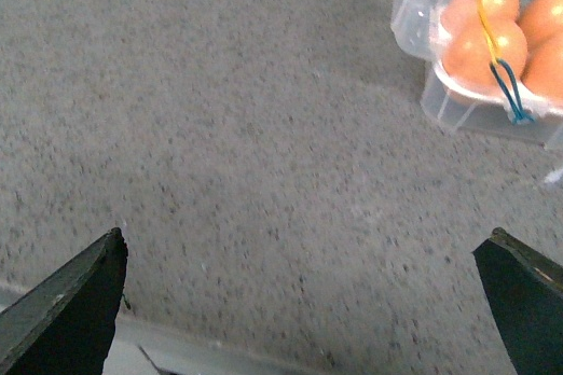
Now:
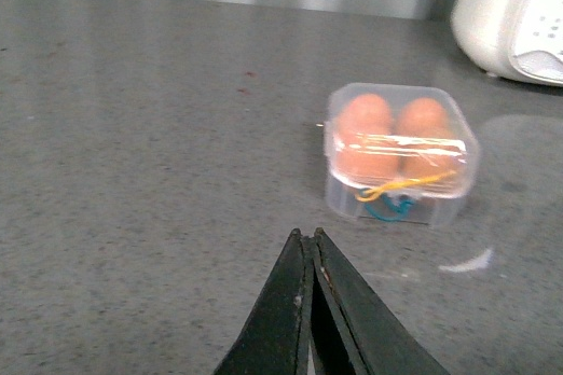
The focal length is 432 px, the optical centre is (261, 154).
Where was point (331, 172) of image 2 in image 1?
[434, 74]
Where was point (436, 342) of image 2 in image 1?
hidden
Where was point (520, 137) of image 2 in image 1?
out of view
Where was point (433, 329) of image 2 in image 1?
hidden
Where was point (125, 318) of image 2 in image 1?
[197, 219]
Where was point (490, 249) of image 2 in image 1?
out of view
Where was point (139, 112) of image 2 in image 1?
out of view
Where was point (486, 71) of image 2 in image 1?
out of view
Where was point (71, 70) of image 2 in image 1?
out of view
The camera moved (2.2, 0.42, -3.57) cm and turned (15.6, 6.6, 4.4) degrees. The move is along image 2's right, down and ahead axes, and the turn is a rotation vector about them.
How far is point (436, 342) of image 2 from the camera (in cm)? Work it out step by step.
In image 1: hidden, so can't triangulate
Depth ~ 23.0 cm
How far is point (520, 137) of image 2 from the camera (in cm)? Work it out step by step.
In image 1: out of view, so can't triangulate
Depth ~ 41.4 cm
